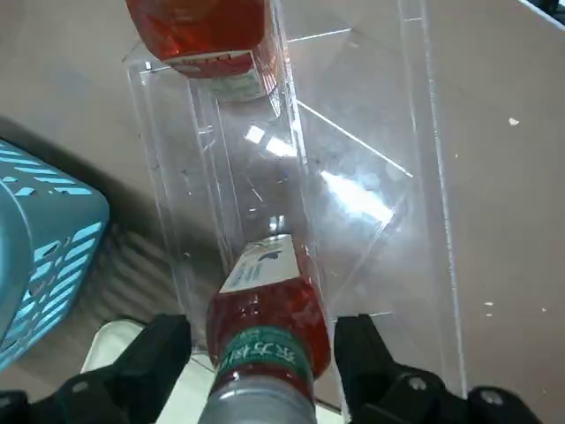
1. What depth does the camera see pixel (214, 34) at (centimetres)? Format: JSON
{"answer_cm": 14.6}
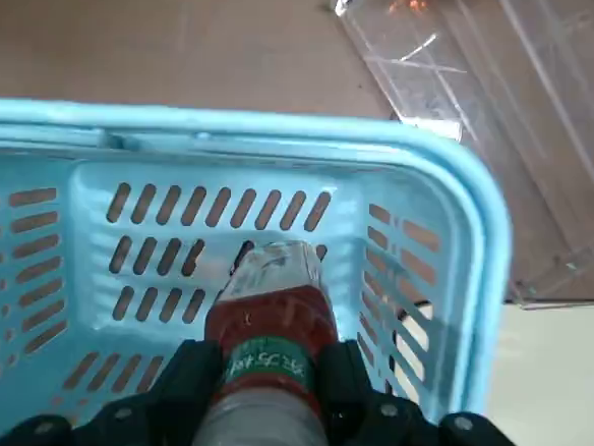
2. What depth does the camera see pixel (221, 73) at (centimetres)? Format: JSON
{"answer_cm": 32.9}
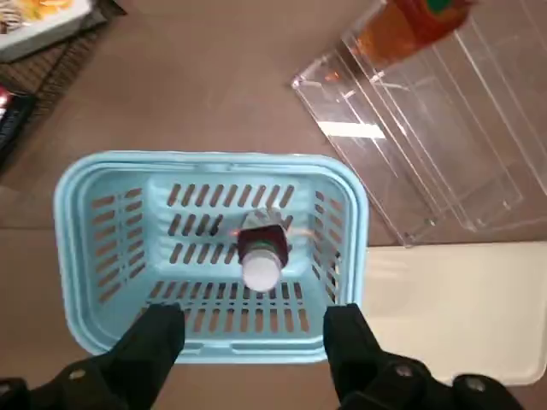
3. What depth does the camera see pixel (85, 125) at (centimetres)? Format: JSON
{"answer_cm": 49.0}
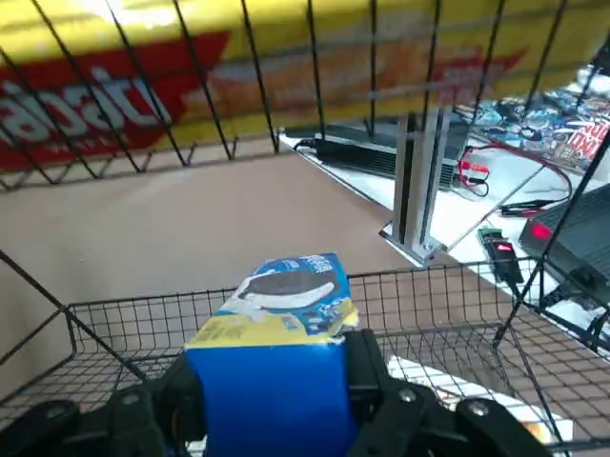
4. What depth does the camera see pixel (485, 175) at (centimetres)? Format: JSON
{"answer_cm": 58.7}
